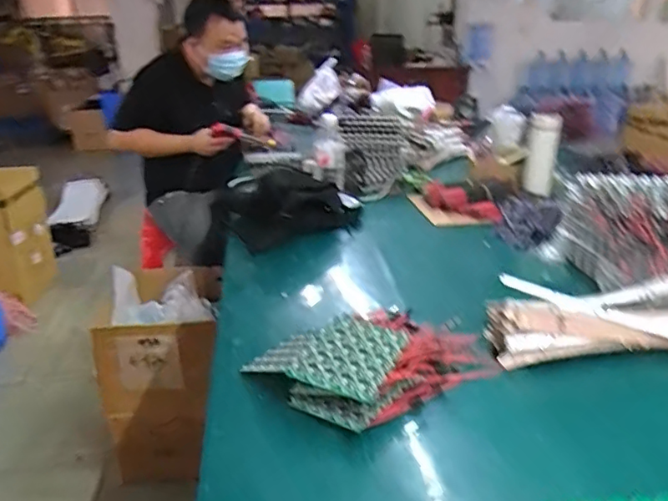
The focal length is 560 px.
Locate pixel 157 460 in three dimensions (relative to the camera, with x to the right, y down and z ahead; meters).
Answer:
(-0.473, 0.563, 1.501)

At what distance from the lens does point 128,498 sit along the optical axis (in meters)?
1.480

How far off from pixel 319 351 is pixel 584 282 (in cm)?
64.5

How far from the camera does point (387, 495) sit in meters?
0.555

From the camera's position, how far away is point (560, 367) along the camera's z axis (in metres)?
0.766

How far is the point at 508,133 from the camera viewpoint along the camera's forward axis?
6.547 ft

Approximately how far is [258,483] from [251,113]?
1722 millimetres

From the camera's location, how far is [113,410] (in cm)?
143.7

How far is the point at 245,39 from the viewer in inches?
74.74

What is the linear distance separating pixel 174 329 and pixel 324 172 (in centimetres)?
54.4

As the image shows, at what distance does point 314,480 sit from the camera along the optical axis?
1.855 ft

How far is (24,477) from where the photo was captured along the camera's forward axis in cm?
164.4

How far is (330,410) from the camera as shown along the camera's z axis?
65.0 cm

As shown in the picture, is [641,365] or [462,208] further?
[462,208]

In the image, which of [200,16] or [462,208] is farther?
[200,16]

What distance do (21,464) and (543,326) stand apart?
5.540 feet

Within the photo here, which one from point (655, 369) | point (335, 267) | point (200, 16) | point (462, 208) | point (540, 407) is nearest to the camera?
point (540, 407)

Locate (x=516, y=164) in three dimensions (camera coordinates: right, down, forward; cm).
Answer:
(50.4, -23.6, 154.7)

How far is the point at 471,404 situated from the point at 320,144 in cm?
90.0

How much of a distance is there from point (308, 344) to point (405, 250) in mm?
563

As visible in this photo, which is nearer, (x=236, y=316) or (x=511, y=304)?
(x=511, y=304)

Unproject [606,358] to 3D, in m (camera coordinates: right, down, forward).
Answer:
(0.382, 0.152, 0.785)

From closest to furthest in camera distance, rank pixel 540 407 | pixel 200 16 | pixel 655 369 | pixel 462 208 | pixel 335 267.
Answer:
1. pixel 540 407
2. pixel 655 369
3. pixel 335 267
4. pixel 462 208
5. pixel 200 16
